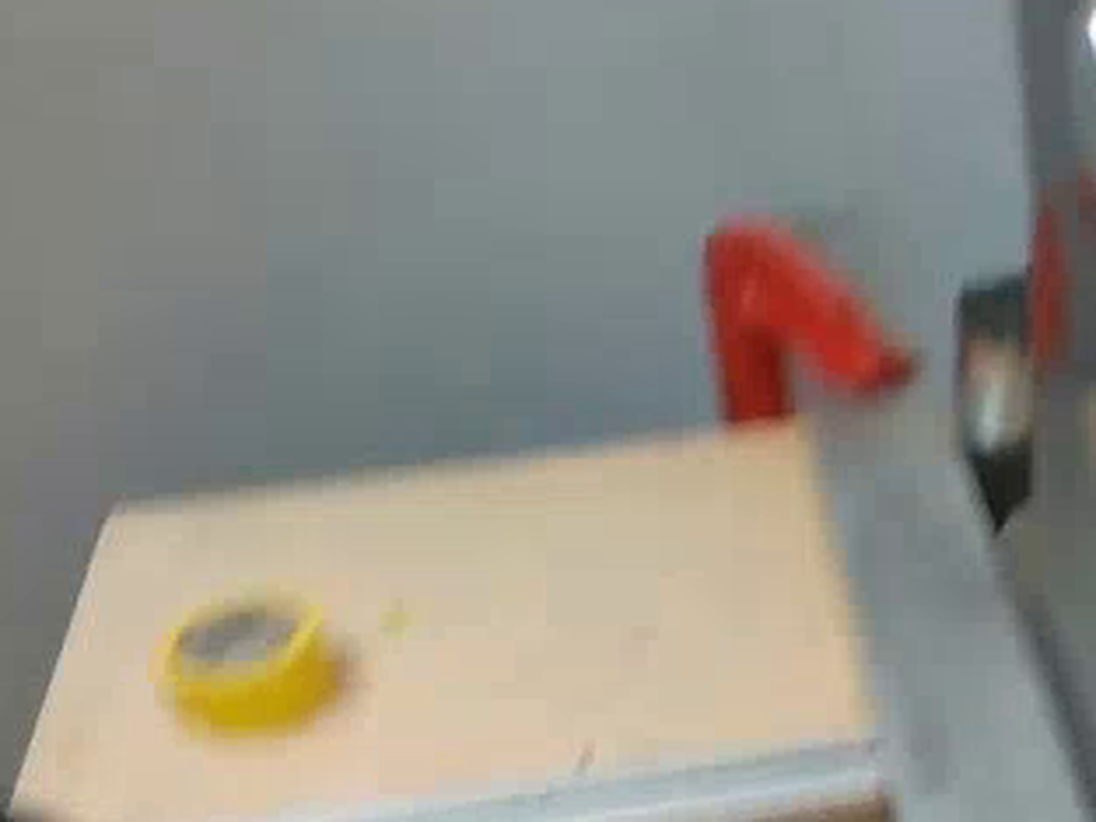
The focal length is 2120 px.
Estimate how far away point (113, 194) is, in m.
0.948
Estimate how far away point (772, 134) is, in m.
0.998
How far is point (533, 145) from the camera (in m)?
0.978
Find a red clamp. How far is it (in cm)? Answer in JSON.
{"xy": [775, 299], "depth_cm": 80.1}
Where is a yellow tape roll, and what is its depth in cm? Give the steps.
Pixel: (246, 666)
Opposite edges: (159, 662), (334, 662)
Size in the image = 334 - 159 = 175 px
Real size: about 5.7 cm
Distance = focal length * real size / size in the image = 2120 * 5.7 / 175 = 69.1 cm
